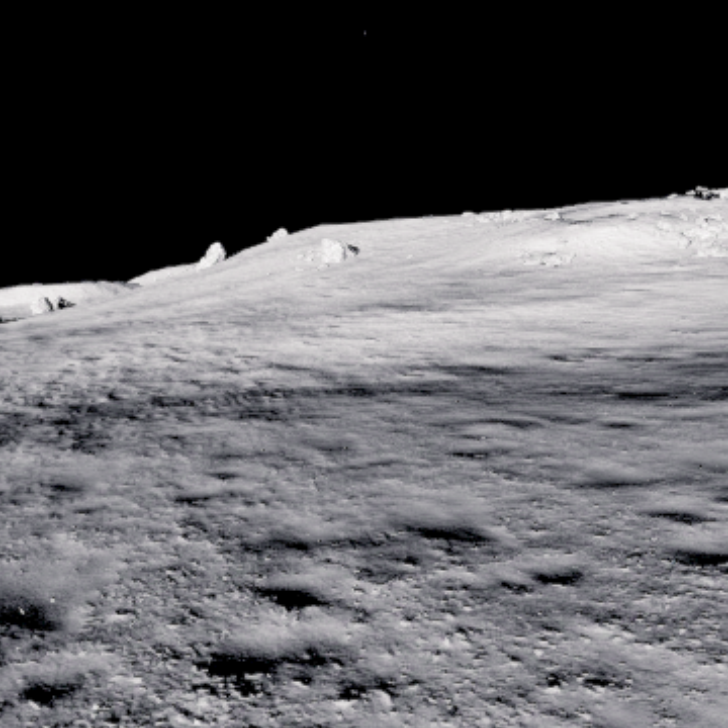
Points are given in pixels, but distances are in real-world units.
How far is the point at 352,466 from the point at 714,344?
47.2ft

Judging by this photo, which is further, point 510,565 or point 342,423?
point 342,423

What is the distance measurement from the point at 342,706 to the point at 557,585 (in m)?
2.32

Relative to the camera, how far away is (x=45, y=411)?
16457 mm

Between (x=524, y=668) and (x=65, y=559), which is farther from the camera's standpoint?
(x=65, y=559)

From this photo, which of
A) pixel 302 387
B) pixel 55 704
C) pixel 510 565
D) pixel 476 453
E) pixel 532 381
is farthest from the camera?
pixel 302 387

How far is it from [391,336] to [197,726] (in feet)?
73.4

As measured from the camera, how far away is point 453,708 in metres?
4.13

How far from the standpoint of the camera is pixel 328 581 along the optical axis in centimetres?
593

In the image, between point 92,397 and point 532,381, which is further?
point 92,397

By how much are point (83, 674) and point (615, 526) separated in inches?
202

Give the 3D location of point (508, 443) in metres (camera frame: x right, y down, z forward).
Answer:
(2.19, 1.24, 10.34)

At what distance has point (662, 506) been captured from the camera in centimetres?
735

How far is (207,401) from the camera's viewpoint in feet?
53.3

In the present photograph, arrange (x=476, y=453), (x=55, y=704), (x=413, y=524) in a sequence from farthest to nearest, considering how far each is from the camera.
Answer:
(x=476, y=453) > (x=413, y=524) > (x=55, y=704)

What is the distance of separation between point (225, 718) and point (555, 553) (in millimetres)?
3486

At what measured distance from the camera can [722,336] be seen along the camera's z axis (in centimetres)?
2087

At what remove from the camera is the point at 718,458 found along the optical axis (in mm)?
8974

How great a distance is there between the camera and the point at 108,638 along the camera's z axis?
5097mm

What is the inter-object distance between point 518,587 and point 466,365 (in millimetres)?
13868

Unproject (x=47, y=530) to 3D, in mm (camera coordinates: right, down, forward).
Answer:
(-3868, 2030, 7596)

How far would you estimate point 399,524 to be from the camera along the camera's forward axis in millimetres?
7213

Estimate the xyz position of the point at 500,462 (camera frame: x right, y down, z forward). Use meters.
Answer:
(1.87, 1.38, 9.38)
